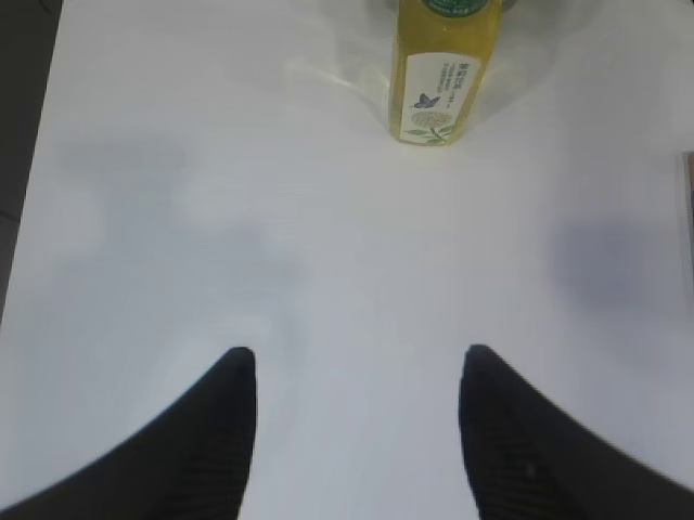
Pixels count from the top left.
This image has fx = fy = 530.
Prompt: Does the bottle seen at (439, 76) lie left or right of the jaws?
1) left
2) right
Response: 2

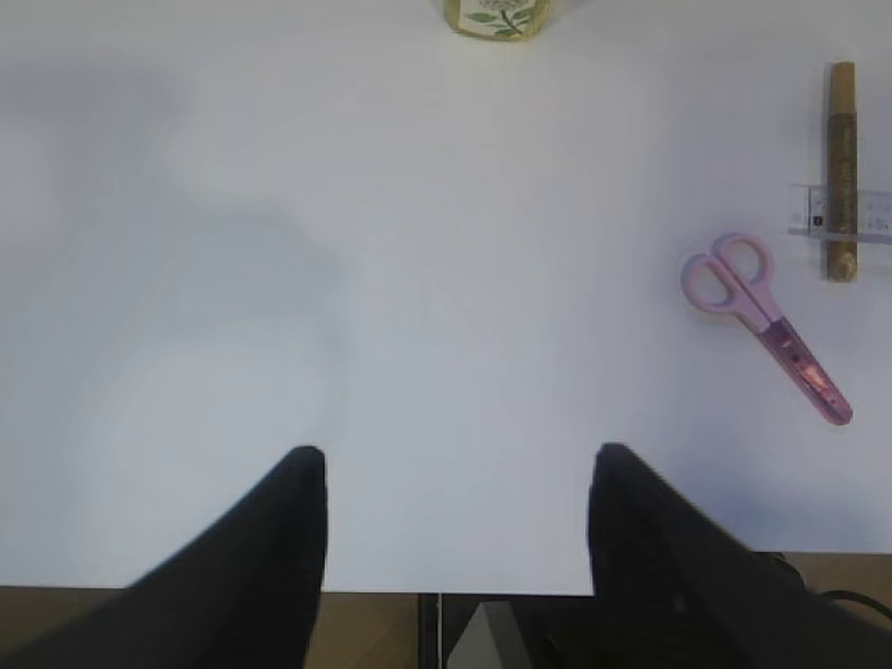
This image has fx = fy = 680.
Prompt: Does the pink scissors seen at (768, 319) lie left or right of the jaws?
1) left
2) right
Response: 2

